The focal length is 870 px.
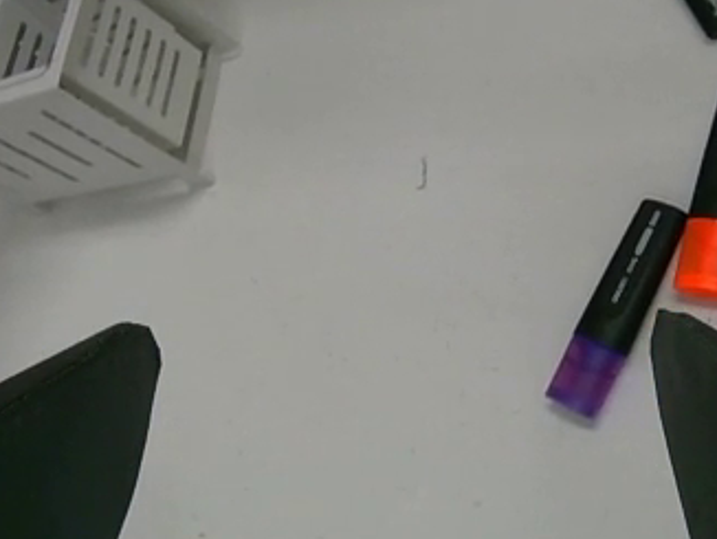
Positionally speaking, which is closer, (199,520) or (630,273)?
(630,273)

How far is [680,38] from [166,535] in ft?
1.29

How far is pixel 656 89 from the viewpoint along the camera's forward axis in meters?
0.42

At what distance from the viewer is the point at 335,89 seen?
55.4 centimetres

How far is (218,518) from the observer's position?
0.49 metres

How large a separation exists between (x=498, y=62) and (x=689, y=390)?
0.39 metres

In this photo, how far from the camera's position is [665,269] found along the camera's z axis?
38.9 cm

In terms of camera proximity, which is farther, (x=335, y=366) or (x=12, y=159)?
(x=12, y=159)

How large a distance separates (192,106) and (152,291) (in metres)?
0.13

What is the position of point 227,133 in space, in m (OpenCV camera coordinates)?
(-0.088, -0.093, 0.598)

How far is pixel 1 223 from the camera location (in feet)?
2.35

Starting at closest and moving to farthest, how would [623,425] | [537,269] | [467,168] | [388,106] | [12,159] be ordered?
[623,425] < [537,269] < [467,168] < [388,106] < [12,159]

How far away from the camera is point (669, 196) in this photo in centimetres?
40.3

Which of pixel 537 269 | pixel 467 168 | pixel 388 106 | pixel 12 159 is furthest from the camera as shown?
pixel 12 159

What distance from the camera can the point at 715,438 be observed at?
0.376ft

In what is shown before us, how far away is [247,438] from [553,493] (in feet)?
0.61

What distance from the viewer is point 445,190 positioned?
0.48m

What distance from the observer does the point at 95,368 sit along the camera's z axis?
0.13 meters

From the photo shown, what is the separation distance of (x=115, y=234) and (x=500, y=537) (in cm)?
36.1

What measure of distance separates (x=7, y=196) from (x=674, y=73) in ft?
1.58

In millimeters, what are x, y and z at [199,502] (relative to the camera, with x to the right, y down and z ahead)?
(-89, 131, 505)

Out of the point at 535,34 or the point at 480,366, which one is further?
the point at 535,34

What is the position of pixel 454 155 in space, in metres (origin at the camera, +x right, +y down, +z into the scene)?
(0.054, -0.064, 0.483)
